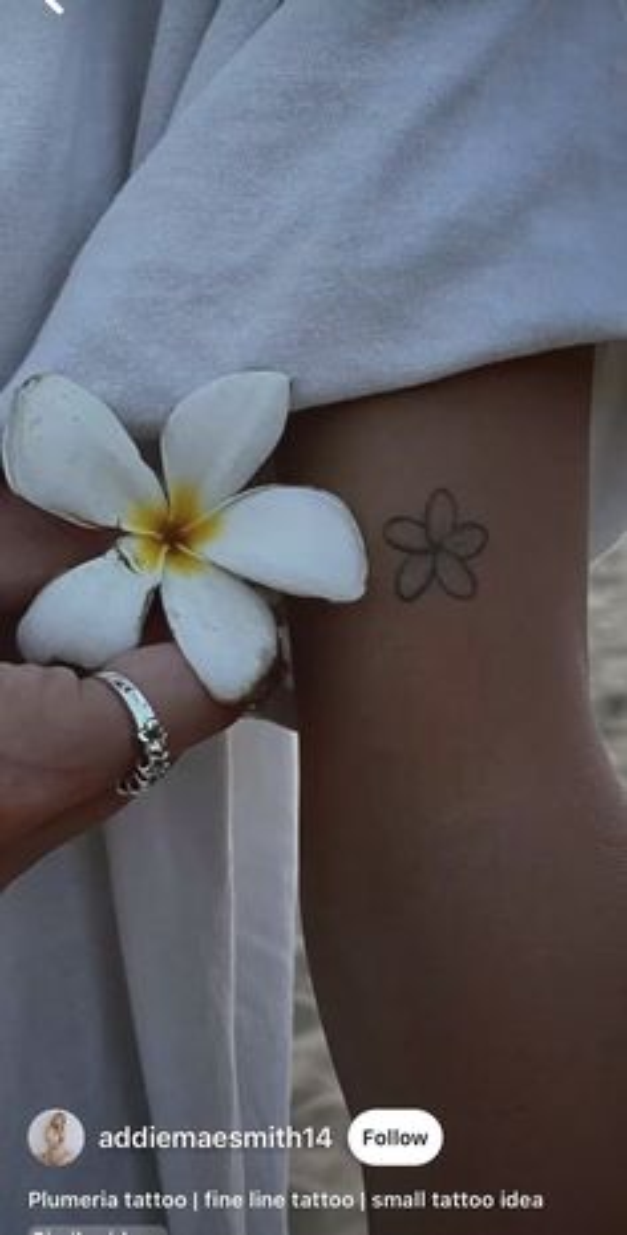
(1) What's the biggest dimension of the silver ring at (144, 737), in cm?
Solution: approx. 2.3 cm
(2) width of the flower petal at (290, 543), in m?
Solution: approx. 0.021 m
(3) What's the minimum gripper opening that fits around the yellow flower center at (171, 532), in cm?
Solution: approx. 1.8 cm
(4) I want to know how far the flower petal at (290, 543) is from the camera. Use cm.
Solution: approx. 63.3 cm
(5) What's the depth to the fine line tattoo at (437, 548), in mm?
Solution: approx. 634 mm
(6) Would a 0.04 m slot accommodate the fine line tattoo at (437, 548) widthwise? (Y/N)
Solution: Y
